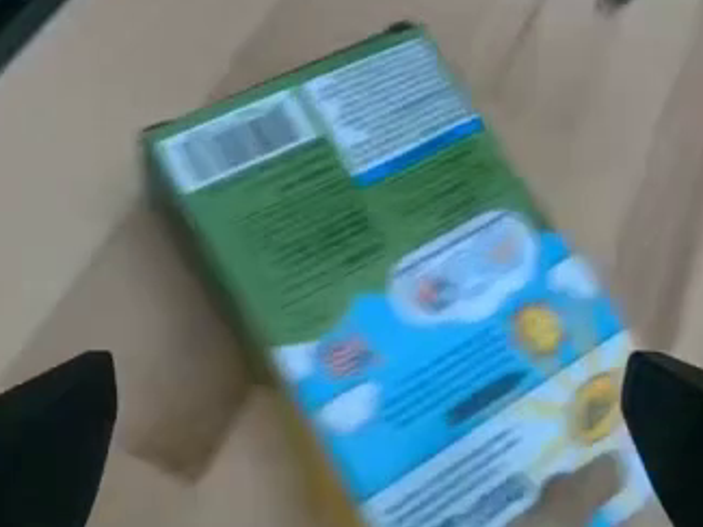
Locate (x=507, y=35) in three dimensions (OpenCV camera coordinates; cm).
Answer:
(4.8, -7.0, 21.9)

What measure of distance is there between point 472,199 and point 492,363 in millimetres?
36

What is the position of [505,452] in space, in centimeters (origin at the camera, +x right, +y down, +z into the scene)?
(2.9, 3.7, 13.8)

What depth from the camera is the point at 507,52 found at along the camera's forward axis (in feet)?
0.709

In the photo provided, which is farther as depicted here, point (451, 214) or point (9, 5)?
point (9, 5)

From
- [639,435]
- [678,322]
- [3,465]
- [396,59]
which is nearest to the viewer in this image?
[3,465]

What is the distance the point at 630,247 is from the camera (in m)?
0.203

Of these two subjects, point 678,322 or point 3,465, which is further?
point 678,322

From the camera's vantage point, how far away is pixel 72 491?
3.51 inches

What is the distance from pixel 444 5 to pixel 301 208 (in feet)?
0.349

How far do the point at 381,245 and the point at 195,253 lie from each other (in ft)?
0.136

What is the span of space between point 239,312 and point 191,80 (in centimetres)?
7.4

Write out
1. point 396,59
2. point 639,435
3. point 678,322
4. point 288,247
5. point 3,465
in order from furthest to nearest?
1. point 678,322
2. point 396,59
3. point 288,247
4. point 639,435
5. point 3,465

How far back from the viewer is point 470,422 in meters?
0.138

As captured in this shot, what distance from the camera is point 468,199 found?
0.155 meters

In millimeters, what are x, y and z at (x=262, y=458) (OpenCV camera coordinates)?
(-20, 43, 153)

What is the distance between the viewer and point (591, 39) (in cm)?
22.9

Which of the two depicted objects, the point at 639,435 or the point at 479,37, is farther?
the point at 479,37

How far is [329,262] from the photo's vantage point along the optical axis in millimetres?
141

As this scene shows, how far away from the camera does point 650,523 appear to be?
0.571 ft

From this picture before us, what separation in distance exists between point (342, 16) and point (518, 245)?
0.092 metres

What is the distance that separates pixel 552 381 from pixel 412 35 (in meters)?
0.085

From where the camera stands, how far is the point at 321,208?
145 mm
